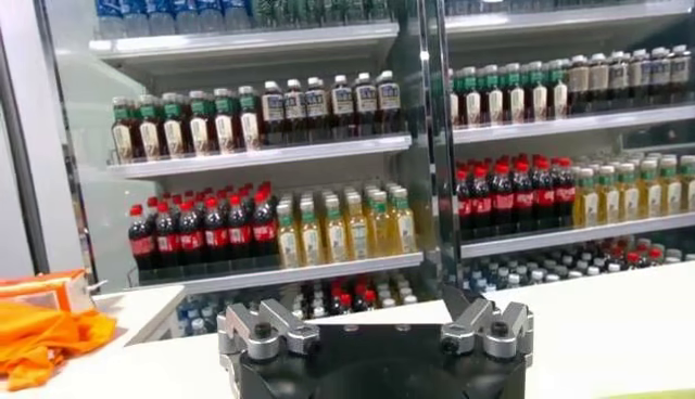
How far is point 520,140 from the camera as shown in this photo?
141.2 cm

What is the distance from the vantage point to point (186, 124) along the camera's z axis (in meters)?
1.057

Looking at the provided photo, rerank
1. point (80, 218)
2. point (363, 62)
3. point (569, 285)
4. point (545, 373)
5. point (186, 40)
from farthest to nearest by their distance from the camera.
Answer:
point (363, 62), point (186, 40), point (80, 218), point (569, 285), point (545, 373)

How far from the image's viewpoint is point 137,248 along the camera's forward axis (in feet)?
3.357

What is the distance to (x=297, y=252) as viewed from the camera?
107.1 centimetres

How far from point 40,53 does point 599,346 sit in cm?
207.8

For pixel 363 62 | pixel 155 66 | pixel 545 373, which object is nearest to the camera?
pixel 545 373

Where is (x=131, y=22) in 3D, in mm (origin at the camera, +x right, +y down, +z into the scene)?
(-620, -525, 1018)

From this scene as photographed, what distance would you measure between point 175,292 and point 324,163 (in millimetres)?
736

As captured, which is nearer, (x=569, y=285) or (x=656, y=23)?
(x=569, y=285)

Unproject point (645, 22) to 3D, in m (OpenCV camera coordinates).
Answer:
(0.982, -0.603, 1.172)

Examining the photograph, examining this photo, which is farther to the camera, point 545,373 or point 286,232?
point 286,232

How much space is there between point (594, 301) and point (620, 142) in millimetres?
1279

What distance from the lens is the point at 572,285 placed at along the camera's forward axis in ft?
1.947

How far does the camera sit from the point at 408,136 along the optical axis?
1063mm

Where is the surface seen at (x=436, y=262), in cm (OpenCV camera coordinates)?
(25.3, 16.6, 102.7)

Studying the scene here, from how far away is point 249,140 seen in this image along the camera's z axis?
3.432 feet

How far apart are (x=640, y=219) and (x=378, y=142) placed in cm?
91.6

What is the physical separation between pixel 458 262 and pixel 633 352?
61.2cm

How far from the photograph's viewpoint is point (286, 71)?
4.305ft

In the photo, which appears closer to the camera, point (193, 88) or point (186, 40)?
point (186, 40)

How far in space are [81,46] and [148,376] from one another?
965 millimetres

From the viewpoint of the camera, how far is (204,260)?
3.467 ft
